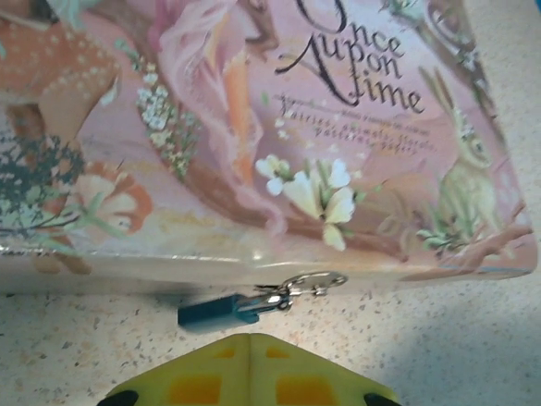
### Up or down in the image: which way must the pink tin @ x=227, y=139 move to reach the padlock @ x=217, y=311?
down

### Which lateral direction should the end effector move to line up with the padlock @ x=217, y=311?
left

### What should the robot do to move the padlock @ x=217, y=311 to where the silvery shackle @ x=270, y=301 is? Give the distances along the camera's left/right, up/down and forward/back. Give it in inches.
0.8 to the right, then 0.1 up, then 0.1 forward

